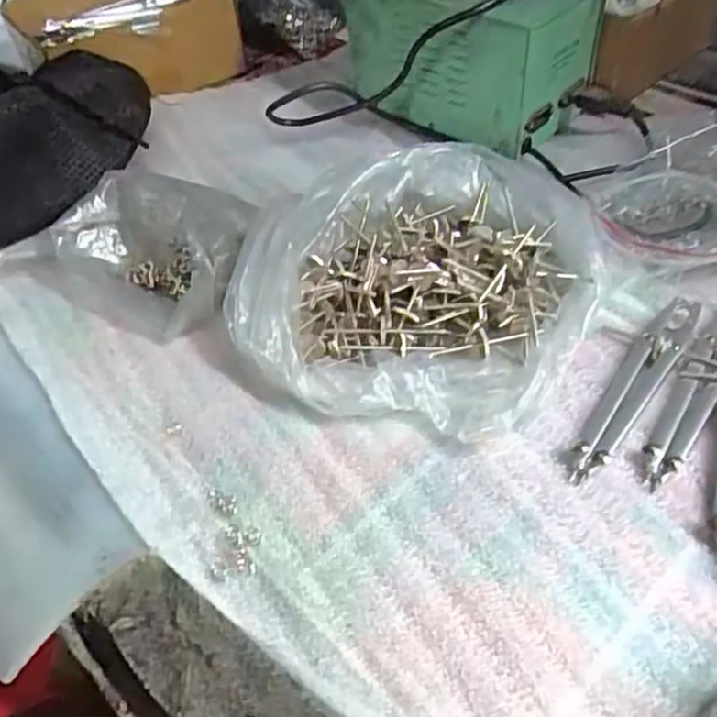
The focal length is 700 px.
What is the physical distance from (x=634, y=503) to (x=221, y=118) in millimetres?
398

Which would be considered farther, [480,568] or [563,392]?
[563,392]

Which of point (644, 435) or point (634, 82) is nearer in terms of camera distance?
point (644, 435)

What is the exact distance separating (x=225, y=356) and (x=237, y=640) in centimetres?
15.6

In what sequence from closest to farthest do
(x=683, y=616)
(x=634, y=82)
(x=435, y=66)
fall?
(x=683, y=616) → (x=435, y=66) → (x=634, y=82)

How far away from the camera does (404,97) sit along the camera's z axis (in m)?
0.51

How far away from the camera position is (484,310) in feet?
1.16

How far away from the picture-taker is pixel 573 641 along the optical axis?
0.861 ft

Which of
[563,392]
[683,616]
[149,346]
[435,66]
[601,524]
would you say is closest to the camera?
[683,616]

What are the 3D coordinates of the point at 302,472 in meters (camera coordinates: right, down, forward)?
(-0.026, 0.052, 0.319)

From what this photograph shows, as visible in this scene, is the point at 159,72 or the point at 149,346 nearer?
the point at 149,346

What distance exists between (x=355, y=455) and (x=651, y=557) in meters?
0.13

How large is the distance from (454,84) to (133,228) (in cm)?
23.1

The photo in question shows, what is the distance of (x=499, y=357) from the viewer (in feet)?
1.13

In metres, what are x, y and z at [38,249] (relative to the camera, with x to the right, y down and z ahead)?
(-0.193, -0.065, 0.422)

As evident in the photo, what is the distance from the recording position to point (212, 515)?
30.8cm

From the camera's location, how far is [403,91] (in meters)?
0.50

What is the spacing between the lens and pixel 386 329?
35.9 centimetres

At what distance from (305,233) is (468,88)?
0.17 meters

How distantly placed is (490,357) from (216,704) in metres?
0.19

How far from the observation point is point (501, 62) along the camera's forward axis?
434 mm

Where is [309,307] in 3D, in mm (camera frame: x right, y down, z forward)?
(-26, -27, 370)

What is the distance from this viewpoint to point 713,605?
0.27 meters
